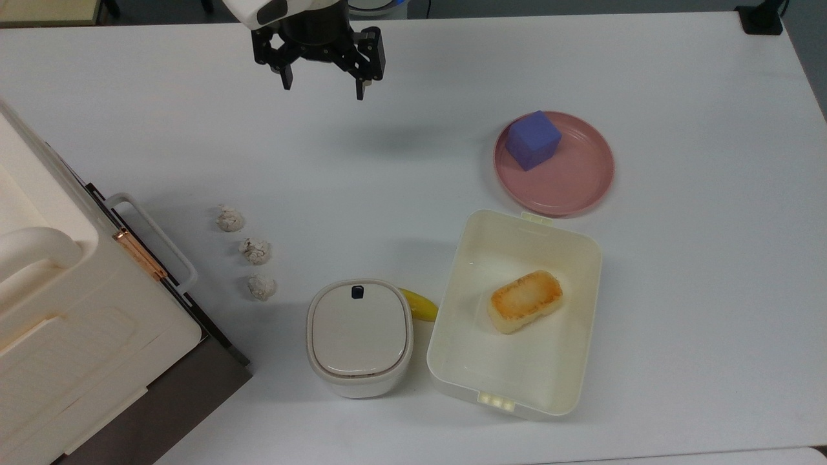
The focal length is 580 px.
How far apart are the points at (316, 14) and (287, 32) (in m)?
0.049
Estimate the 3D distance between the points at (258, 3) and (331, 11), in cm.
8.3
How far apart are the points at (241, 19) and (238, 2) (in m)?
0.015
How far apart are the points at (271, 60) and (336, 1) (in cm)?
14.4
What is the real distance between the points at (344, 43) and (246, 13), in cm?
13.7
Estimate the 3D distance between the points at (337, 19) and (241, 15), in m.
0.107
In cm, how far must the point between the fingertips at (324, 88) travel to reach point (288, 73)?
4.8
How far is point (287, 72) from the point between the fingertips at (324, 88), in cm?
5.1
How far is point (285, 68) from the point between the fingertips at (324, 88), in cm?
5.5
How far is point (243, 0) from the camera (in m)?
0.531
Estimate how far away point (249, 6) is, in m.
0.529
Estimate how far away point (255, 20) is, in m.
0.541
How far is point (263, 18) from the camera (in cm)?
54.5
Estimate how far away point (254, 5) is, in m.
0.527
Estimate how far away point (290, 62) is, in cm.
67.4
